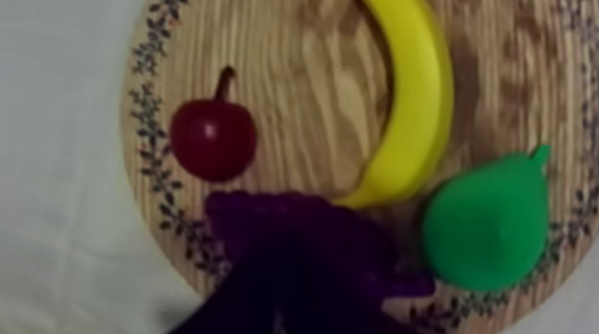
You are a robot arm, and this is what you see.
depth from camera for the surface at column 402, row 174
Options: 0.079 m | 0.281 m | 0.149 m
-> 0.281 m
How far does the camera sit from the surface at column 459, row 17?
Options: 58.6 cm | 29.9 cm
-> 29.9 cm
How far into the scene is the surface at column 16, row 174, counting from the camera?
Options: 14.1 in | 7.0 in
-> 14.1 in
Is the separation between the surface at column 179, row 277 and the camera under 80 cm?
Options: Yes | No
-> Yes
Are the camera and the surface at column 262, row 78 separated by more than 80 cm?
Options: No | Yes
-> No
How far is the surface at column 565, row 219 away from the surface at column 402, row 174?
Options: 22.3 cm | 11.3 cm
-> 11.3 cm
